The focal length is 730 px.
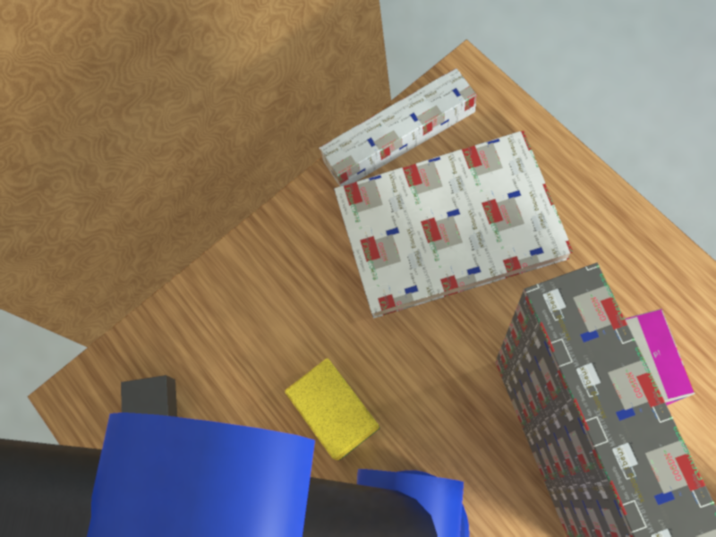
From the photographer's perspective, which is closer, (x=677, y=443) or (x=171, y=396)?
(x=677, y=443)

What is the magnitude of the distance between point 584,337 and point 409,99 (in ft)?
1.39

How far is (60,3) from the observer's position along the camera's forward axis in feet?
2.28

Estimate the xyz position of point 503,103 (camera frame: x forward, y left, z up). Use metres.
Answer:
(0.861, -0.171, 0.194)

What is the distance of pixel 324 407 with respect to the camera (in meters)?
0.74

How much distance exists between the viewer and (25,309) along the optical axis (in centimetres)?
103.1

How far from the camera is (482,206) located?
0.80 metres

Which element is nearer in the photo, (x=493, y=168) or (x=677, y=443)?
(x=677, y=443)

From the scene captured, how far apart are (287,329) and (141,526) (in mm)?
552

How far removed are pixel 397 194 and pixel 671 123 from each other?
1247 millimetres

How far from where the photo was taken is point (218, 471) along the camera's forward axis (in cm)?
25.9

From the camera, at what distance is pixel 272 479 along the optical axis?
0.27 m

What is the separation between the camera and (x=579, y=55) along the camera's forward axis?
1.88m

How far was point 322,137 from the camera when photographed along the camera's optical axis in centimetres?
124.7

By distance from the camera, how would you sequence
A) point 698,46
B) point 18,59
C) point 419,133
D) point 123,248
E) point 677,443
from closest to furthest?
point 677,443 → point 18,59 → point 419,133 → point 123,248 → point 698,46

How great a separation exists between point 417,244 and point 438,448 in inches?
8.50

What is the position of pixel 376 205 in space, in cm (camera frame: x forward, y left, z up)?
(81.5, -2.0, 7.0)
